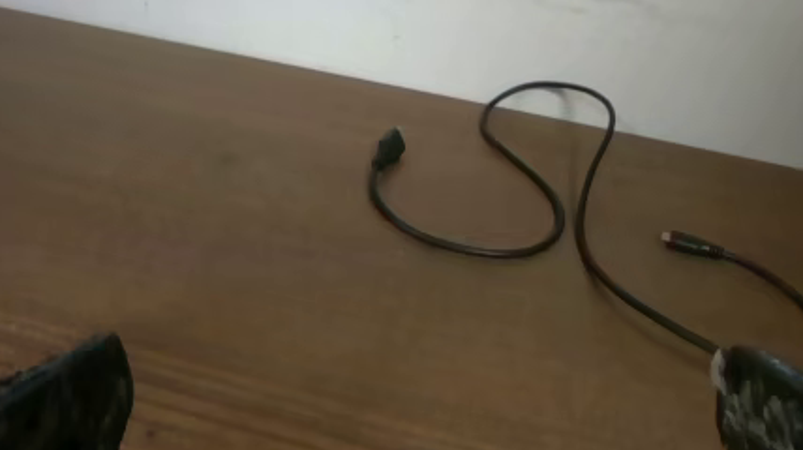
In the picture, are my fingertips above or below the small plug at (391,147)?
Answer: below
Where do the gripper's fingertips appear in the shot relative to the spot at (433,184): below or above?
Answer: below
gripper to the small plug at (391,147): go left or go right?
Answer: left
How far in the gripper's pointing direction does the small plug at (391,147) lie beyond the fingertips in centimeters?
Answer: 38.1
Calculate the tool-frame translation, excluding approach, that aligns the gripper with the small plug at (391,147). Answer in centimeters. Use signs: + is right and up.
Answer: [-3.4, -13.6]
